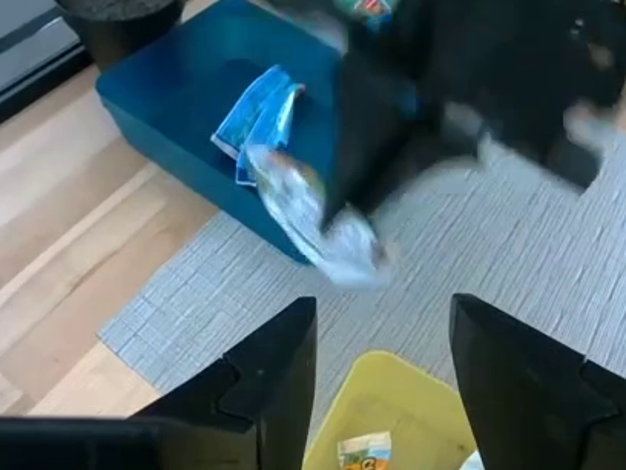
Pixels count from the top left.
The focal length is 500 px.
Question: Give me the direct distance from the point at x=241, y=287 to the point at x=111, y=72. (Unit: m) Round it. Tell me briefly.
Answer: My estimate is 0.23 m.

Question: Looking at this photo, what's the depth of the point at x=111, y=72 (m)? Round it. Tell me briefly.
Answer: I'd say 0.44 m.

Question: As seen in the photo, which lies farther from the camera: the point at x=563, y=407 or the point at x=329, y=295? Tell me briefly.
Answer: Looks like the point at x=329, y=295.

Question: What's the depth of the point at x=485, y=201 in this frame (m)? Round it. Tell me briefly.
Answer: Close to 0.47 m.

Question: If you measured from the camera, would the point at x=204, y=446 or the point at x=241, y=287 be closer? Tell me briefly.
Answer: The point at x=204, y=446 is closer.

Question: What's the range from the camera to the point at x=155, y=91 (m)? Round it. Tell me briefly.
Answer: It's about 0.49 m away.

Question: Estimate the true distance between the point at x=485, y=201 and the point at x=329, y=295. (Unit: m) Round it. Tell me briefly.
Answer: Around 0.18 m.

